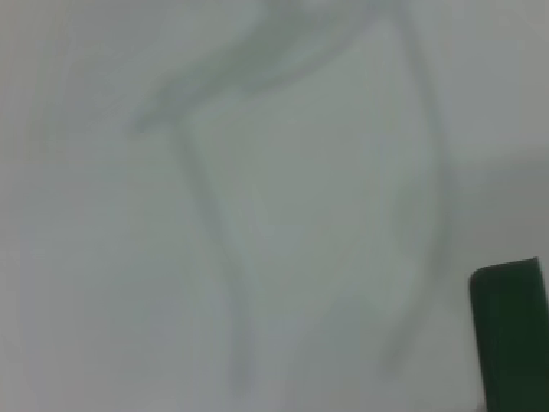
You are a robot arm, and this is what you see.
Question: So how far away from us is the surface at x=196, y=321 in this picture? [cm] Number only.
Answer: 32.9

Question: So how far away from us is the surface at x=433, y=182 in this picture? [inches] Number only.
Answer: 12.0

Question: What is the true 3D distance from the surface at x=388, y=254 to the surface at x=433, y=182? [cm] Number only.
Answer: 3.0

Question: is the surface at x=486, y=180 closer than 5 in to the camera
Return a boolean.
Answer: False

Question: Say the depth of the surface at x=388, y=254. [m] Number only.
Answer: 0.300

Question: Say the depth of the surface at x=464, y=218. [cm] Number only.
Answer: 29.2

